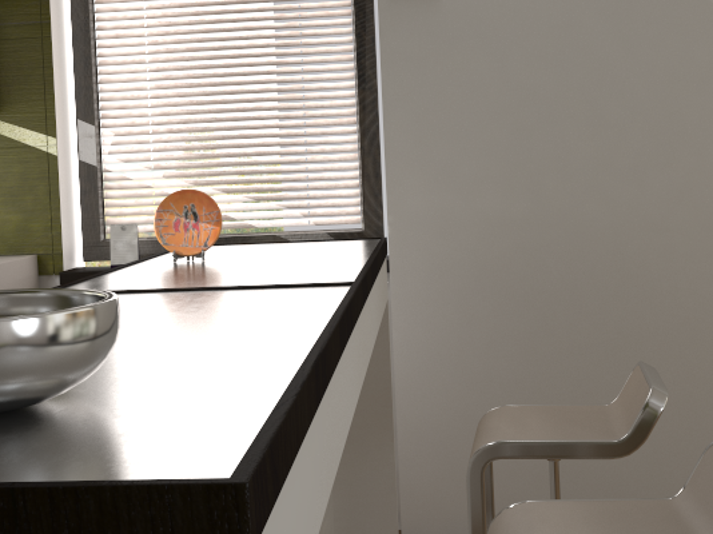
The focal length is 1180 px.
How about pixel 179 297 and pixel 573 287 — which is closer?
pixel 179 297

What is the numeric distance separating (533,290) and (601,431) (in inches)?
63.1

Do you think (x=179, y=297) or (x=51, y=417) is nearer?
(x=51, y=417)

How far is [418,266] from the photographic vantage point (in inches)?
169

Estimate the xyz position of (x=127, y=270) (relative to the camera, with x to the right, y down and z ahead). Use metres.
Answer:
(-0.57, 0.01, 2.93)

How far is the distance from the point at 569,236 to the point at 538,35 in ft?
2.38

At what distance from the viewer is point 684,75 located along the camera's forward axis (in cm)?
419

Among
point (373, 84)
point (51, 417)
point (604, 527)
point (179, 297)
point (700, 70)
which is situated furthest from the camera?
point (373, 84)

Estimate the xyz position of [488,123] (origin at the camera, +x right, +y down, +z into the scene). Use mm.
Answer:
(470, -515, 4244)

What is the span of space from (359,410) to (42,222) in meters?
1.52

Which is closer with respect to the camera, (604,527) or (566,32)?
(604,527)

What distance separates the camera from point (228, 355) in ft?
4.85

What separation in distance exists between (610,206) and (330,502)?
145cm

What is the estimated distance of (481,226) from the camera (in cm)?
428

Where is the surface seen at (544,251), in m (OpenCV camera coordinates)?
(0.67, -0.06, 4.27)

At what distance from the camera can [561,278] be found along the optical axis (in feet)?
14.0

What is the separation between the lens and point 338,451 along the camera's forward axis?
169cm

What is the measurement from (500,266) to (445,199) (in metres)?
0.31

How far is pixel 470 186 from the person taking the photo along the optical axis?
168 inches

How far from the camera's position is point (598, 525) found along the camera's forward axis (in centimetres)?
203

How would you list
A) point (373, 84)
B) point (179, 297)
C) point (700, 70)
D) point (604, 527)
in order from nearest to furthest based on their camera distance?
1. point (604, 527)
2. point (179, 297)
3. point (700, 70)
4. point (373, 84)

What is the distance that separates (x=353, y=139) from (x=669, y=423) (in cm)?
156

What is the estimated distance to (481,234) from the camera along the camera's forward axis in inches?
169
